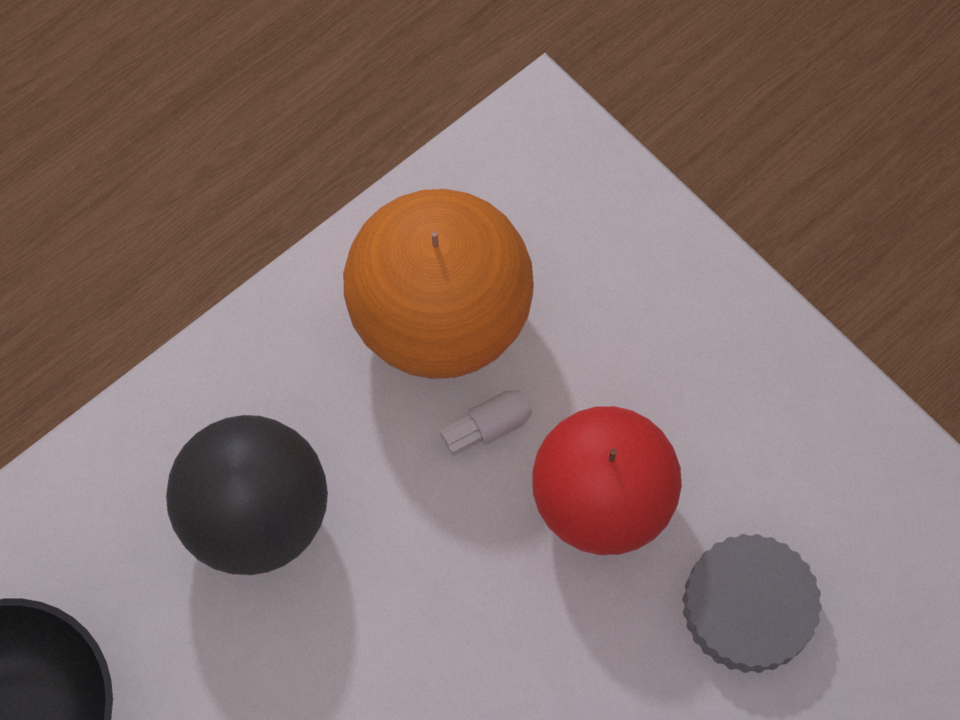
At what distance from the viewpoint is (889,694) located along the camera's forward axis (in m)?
0.620

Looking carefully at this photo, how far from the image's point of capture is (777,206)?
5.050ft

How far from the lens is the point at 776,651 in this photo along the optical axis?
613 mm

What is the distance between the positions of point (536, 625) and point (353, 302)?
6.24 inches

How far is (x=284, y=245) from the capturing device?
1527 millimetres

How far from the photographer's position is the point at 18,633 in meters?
0.621

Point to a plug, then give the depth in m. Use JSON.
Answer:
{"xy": [488, 422], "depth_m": 0.652}

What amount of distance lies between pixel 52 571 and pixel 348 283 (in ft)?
0.590

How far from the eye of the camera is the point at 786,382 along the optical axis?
0.673m

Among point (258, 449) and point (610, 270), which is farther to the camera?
point (610, 270)

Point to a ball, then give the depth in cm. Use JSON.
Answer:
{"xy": [246, 495], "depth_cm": 58.7}

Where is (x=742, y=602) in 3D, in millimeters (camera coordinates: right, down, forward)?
(110, 101, 621)

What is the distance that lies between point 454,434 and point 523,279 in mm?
76

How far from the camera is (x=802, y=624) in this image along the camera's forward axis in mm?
617

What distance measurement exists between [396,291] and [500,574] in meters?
0.131

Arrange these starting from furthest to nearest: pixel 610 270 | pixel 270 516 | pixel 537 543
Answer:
1. pixel 610 270
2. pixel 537 543
3. pixel 270 516

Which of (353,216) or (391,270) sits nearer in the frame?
(391,270)

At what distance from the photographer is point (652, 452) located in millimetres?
604

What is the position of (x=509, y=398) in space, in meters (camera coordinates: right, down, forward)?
(0.013, 0.017, 0.656)
